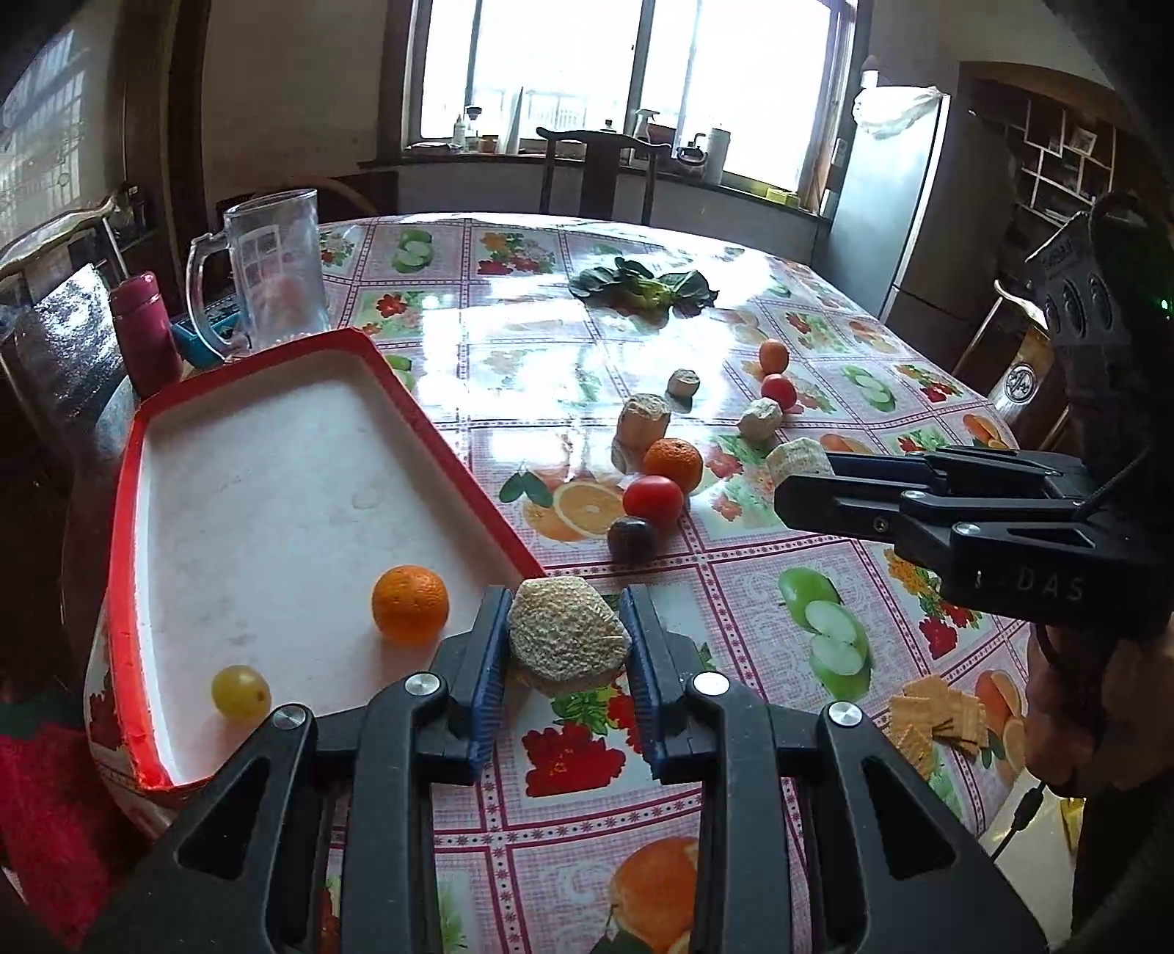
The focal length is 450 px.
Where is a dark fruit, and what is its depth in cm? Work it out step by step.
Position in the image: (632, 539)
Edge pixels: (607, 546), (658, 536)
Apparent size = √((658 - 607)² + (546 - 536)²) = 52 px
Physical size ≈ 2.6 cm
Distance from the camera = focal length · physical size / apparent size = 450 · 2.6 / 52 = 22.5 cm
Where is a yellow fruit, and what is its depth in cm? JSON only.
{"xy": [241, 690], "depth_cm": 13.1}
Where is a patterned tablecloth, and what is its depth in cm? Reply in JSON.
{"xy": [771, 588], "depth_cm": 22.9}
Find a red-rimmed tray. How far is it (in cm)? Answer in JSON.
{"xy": [379, 471], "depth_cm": 25.6}
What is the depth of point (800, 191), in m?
1.468
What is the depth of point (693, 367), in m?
0.399
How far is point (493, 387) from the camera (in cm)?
33.7
